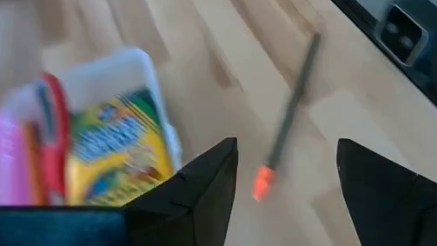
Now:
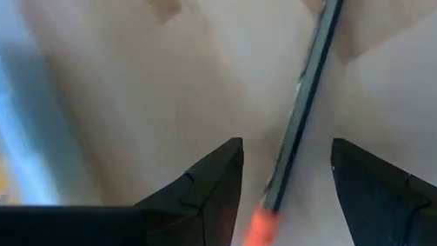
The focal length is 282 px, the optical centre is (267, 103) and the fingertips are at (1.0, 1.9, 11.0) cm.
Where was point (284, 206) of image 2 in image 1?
[278, 166]
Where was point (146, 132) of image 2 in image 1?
[209, 133]
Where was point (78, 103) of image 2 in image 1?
[177, 121]
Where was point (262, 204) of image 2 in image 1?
[267, 163]
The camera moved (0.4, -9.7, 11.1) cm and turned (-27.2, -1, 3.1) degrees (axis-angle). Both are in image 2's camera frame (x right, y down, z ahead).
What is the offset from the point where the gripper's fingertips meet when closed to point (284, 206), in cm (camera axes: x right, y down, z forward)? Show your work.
Match in image 1: (278, 166)
Lens distortion: small
Without the rotation = (278, 166) rotated by (27.2, 1, -3.1) degrees = (283, 29)
Shift in y = 29 - 206 = -177 px
Pixels from centre = 29 - 103 = -74 px
Depth = (focal length × move down - pixels from centre × move ahead) / shift = (282 × (-9.7) - (-74) × 11.1) / (-177) = (-2735.4 - (-821.4)) / (-177) = -1914 / (-177) = 10.8 cm
Right of the camera = (x - centre x) × depth / focal length = (284 - 267) × 10.8 / 282 = 0.7 cm
Down from the camera = (y - centre y) × depth / focal length = (206 - 103) × 10.8 / 282 = 3.9 cm
From the fingertips = (right, down, depth) - fingertips = (0.7, 3.9, 10.8) - (1.0, 1.9, 11.0) = (-0.3, 2.0, -0.2) cm
Between the fingers? no
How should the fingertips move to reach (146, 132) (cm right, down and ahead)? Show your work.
Match in image 1: (209, 133)
Lens distortion: small
Without the rotation = (209, 133) rotated by (27.2, 1, -3.1) degrees = (209, -2)
Shift in y = -2 - 132 = -134 px
Pixels from centre = -2 - 103 = -105 px
Depth = (focal length × move down - pixels from centre × move ahead) / shift = (282 × (-9.7) - (-105) × 11.1) / (-134) = (-2735.4 - (-1165.5)) / (-134) = -1569.9 / (-134) = 11.7 cm
Right of the camera = (x - centre x) × depth / focal length = (146 - 267) × 11.7 / 282 = -5.0 cm
Down from the camera = (y - centre y) × depth / focal length = (132 - 103) × 11.7 / 282 = 1.2 cm
From the fingertips = (right, down, depth) - fingertips = (-5.0, 1.2, 11.7) - (1.0, 1.9, 11.0) = (-6.0, -0.7, 0.7) cm
Between the fingers? no
